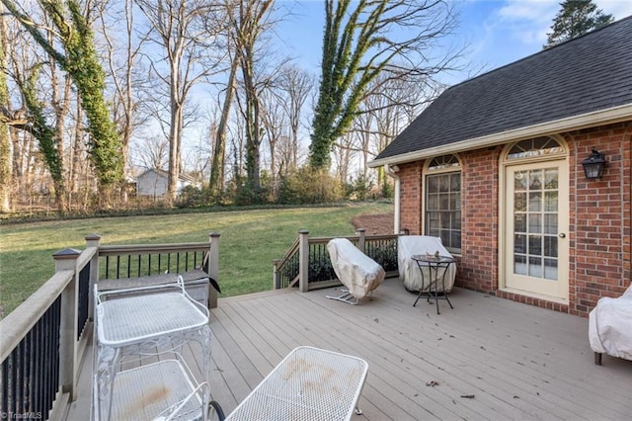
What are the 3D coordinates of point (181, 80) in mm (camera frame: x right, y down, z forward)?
(-7373, -7103, 16562)

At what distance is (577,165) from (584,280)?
1.43m

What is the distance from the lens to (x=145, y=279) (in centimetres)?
348

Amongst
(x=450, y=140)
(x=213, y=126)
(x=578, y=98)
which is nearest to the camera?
(x=578, y=98)

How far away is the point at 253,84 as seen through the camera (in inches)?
609

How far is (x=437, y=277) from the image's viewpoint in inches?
176

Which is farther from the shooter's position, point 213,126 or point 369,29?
point 213,126

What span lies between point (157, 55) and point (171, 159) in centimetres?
615

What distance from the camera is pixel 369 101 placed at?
19141 mm

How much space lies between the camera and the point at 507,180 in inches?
182

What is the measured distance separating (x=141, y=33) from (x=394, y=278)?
17276mm

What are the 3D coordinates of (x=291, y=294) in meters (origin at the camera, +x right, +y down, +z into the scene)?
(-0.39, 1.34, 4.88)

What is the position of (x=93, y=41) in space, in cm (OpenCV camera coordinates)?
(-925, -704, 1258)

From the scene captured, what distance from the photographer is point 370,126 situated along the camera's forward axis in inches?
846

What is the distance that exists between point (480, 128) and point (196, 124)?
67.6ft

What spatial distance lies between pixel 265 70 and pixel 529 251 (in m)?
15.4

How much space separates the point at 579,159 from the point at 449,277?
222 centimetres

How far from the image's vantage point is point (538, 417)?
78.3 inches

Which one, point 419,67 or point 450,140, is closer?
point 450,140

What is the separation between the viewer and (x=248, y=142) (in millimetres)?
15281

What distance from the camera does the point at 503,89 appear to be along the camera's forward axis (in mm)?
5832

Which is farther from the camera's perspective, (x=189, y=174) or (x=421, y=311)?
(x=189, y=174)

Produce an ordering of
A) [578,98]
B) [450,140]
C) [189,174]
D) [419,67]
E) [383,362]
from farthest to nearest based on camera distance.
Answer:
[189,174], [419,67], [450,140], [578,98], [383,362]
